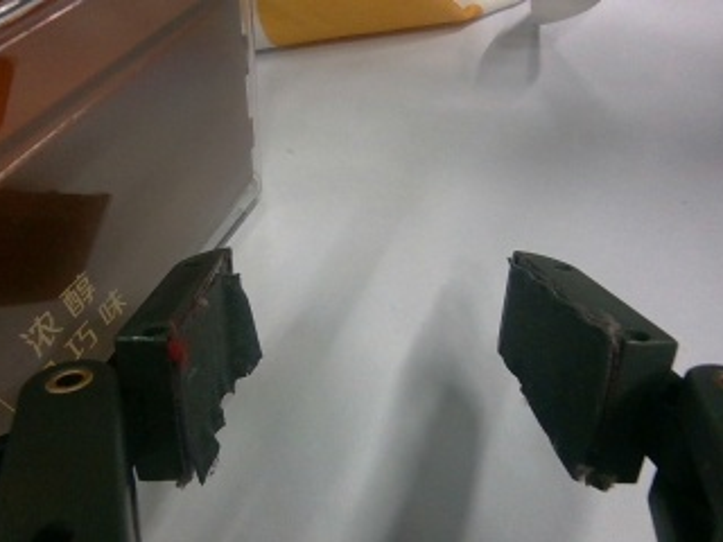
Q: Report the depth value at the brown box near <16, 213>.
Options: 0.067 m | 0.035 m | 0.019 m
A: 0.067 m
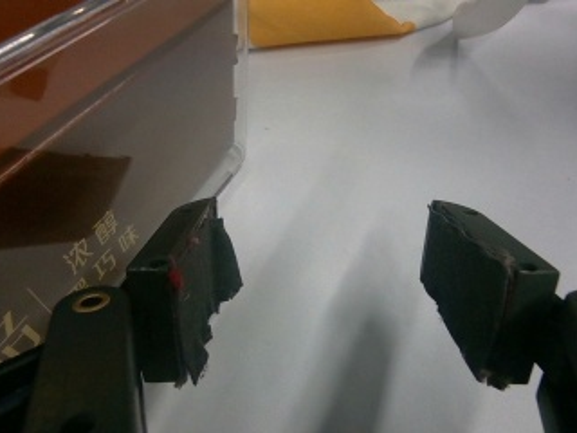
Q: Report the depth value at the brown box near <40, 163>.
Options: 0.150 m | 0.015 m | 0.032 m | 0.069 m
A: 0.069 m
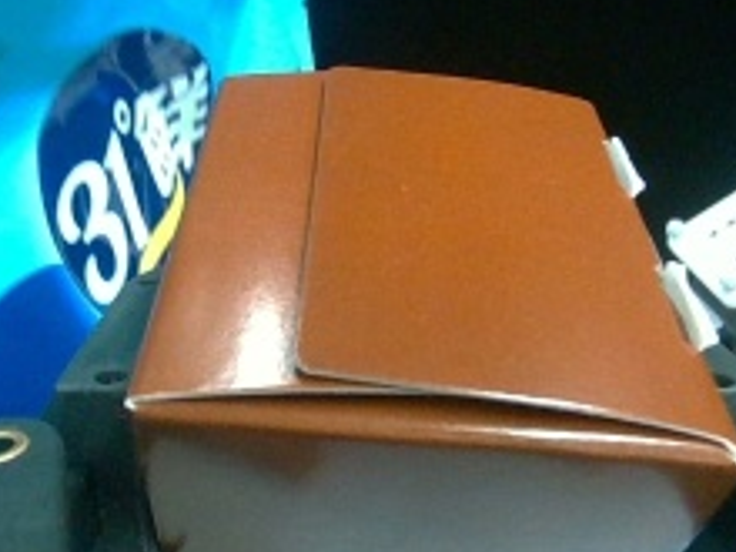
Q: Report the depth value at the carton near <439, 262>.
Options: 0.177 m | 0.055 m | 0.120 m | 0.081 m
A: 0.081 m
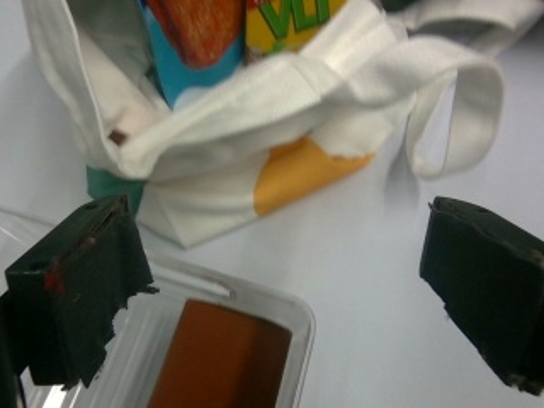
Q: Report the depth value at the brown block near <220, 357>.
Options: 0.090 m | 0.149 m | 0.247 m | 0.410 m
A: 0.149 m
